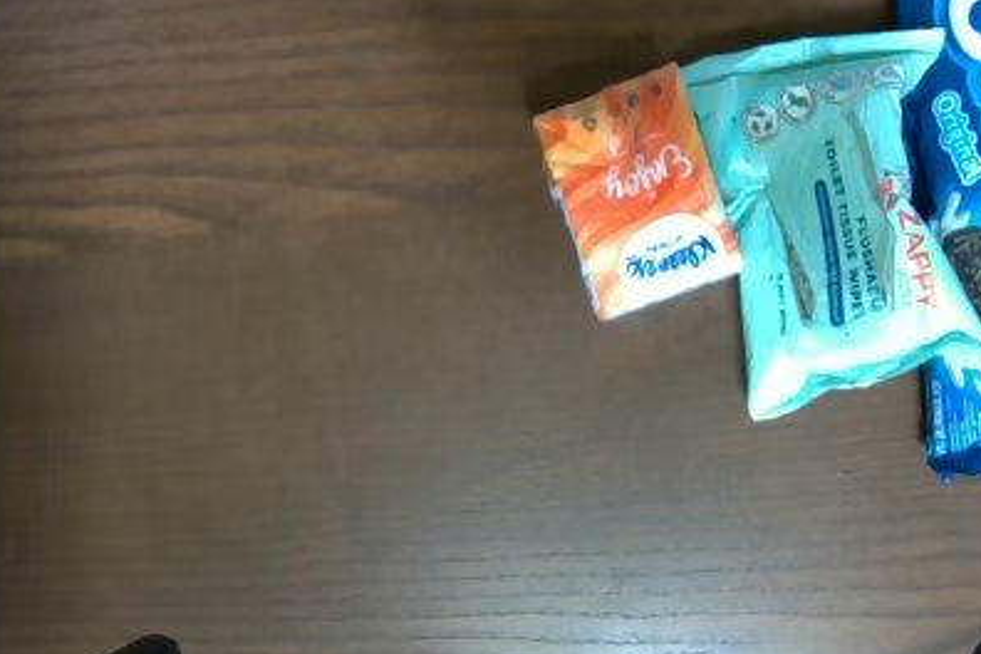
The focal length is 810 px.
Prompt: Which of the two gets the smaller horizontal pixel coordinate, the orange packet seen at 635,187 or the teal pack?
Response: the orange packet

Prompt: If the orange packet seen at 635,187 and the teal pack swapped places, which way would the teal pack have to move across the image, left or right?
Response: left

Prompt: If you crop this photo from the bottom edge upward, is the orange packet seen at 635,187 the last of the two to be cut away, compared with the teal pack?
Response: yes

